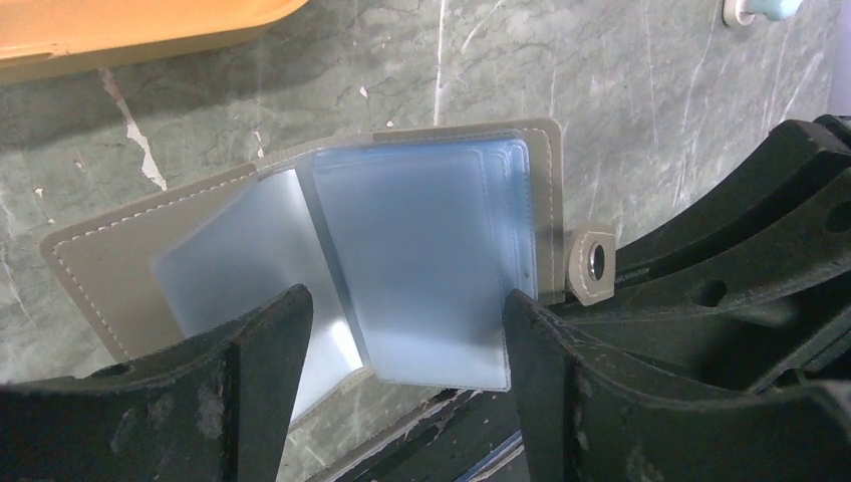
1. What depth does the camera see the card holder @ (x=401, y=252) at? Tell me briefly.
The camera is 0.145 m from the card holder @ (x=401, y=252).
